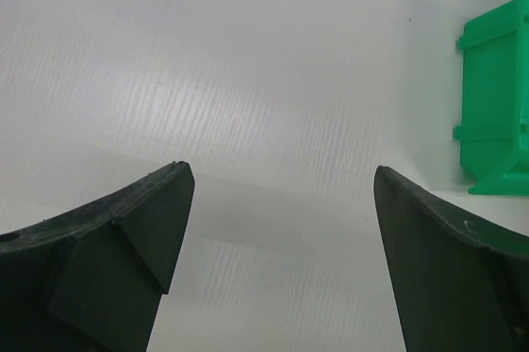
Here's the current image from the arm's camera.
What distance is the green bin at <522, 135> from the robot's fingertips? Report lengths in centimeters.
Estimated at 22.7 cm.
